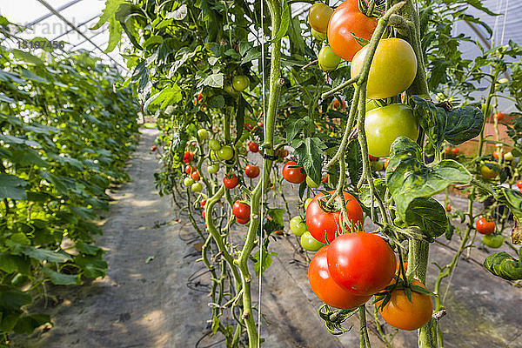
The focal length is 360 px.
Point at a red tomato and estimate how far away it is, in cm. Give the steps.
Position in the image: (361, 263)
Edges: (328, 249), (392, 275)
Size in pixels = √((392 − 328)² + (275 − 249)²) = 69 px
Actual size ≈ 7.4 cm
Distance = focal length × actual size ÷ size in pixels = 360 × 7.4 ÷ 69 = 38.6 cm
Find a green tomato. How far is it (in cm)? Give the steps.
Position in the image: (389, 127)
Edges: (368, 143), (411, 110)
Size in pixels = √((411 − 368)² + (143 − 110)²) = 54 px
Actual size ≈ 6.4 cm
Distance = focal length × actual size ÷ size in pixels = 360 × 6.4 ÷ 54 = 42.7 cm
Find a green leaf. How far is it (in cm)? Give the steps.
Position in the image: (418, 175)
Edges: (386, 173), (471, 177)
Size in pixels = √((471 − 386)² + (177 − 173)²) = 85 px
Actual size ≈ 7.9 cm
Distance = focal length × actual size ÷ size in pixels = 360 × 7.9 ÷ 85 = 33.5 cm
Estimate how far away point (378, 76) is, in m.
0.402
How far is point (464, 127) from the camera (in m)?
0.403
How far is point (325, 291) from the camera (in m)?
0.445
